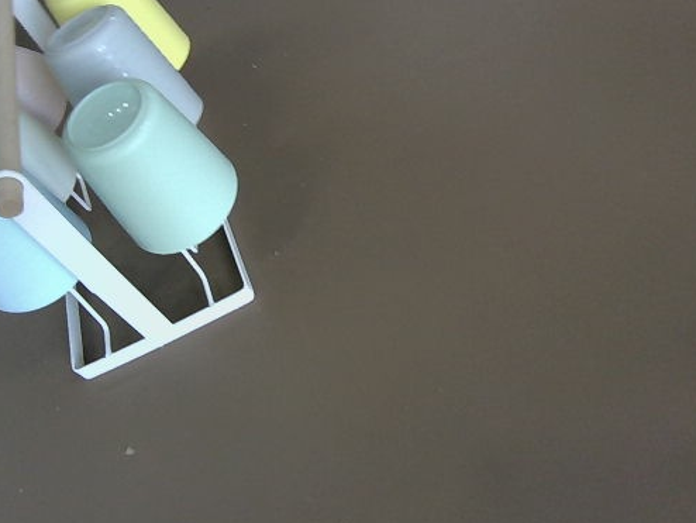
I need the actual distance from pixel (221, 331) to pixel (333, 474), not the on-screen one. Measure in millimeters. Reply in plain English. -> The Euclidean distance from pixel (221, 331) to pixel (333, 474) measures 123 mm.
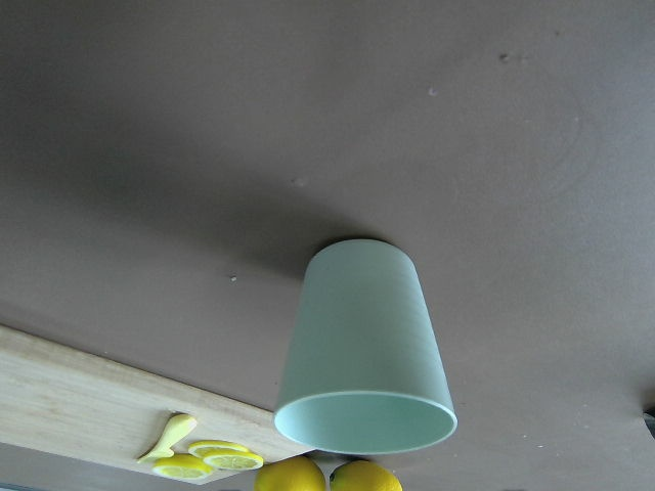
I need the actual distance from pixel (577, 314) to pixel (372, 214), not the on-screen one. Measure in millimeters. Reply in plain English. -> The Euclidean distance from pixel (577, 314) to pixel (372, 214) measures 153 mm.
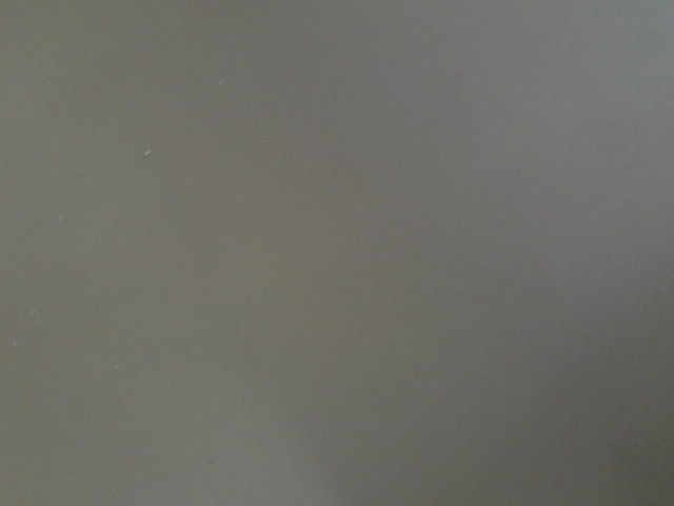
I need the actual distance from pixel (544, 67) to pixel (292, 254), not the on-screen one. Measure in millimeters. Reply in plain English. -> The Euclidean distance from pixel (544, 67) to pixel (292, 254) measures 177 mm.
